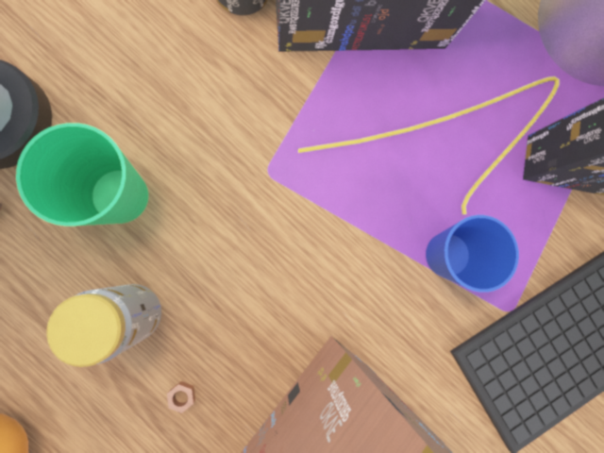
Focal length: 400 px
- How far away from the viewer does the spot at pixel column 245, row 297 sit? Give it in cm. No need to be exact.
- 45 cm
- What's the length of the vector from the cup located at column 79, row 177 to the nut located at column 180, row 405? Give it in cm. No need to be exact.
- 26 cm
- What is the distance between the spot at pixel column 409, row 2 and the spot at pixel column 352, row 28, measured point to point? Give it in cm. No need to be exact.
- 7 cm
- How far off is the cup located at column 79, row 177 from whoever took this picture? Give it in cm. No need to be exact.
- 42 cm
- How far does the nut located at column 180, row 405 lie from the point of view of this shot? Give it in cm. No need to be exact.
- 43 cm
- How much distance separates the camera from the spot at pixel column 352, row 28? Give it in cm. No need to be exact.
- 44 cm
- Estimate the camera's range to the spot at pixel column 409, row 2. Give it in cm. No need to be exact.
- 40 cm
